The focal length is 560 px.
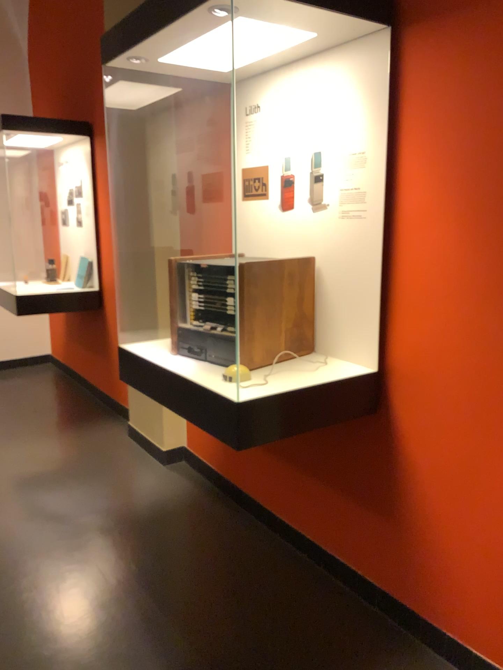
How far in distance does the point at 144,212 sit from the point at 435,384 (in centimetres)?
194

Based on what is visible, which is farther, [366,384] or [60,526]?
[60,526]

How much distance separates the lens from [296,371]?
1902mm

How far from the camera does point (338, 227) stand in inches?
79.4

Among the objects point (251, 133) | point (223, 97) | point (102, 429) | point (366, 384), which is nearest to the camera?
point (366, 384)

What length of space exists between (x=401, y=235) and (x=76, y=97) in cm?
314

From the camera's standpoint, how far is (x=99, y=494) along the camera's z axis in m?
2.93

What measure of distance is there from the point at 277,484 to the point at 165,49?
5.97ft

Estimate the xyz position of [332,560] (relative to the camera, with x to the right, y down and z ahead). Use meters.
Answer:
(0.33, 0.94, 2.28)

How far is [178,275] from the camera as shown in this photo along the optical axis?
2.12 m

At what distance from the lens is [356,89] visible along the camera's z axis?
6.09 ft

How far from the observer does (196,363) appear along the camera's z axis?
2.01 meters

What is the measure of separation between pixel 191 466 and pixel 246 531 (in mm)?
740

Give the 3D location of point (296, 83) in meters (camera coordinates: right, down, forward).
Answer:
(0.17, -0.92, 2.11)

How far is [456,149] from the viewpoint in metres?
1.59

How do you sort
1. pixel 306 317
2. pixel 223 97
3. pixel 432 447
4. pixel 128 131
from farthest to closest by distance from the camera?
pixel 128 131, pixel 223 97, pixel 306 317, pixel 432 447

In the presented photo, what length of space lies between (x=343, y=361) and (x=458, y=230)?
24.6 inches

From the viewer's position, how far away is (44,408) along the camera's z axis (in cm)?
425

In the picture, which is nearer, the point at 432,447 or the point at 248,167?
the point at 432,447

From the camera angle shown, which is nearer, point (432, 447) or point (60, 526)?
point (432, 447)

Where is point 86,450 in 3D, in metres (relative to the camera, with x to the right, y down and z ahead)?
(-1.02, 0.76, 3.50)

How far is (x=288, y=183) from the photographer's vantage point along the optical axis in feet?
7.29

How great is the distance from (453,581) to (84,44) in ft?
13.1
